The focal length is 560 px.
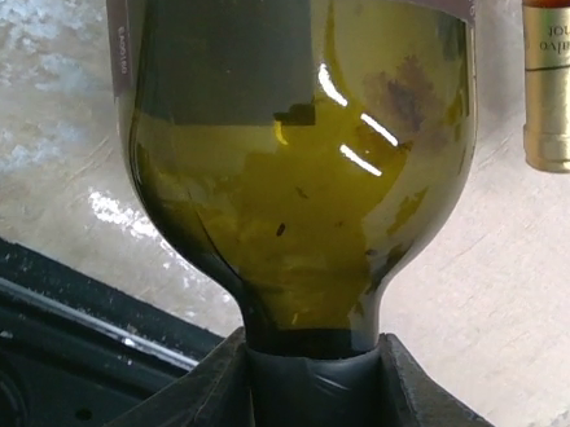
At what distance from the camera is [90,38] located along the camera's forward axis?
196 millimetres

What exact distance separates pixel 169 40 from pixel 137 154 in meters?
0.021

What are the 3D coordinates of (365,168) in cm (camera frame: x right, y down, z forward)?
(1.5, -0.8, 9.8)

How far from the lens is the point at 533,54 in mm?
194

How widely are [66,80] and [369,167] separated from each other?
0.138 metres

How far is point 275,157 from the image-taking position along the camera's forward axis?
9.6cm

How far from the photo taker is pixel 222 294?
242 millimetres

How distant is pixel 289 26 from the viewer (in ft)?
0.304

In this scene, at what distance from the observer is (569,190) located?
270mm

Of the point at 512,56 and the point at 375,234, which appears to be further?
the point at 512,56

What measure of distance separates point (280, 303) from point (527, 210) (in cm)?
20.0

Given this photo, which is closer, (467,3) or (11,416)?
(467,3)

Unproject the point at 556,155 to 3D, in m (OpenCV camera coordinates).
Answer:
(0.104, -0.022, 0.204)

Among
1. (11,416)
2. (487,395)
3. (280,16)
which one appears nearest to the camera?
(280,16)

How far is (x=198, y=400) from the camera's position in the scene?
0.094 m

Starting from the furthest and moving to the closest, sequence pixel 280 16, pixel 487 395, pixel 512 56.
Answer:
pixel 487 395
pixel 512 56
pixel 280 16

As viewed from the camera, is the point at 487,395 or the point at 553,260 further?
the point at 487,395

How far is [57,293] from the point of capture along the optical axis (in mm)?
225

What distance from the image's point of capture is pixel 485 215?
0.860 feet

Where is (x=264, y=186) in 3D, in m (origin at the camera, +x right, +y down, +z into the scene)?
(-0.003, -0.004, 0.098)

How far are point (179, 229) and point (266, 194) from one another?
20mm

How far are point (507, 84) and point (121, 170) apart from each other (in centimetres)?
16.5

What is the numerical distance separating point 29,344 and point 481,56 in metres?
0.216
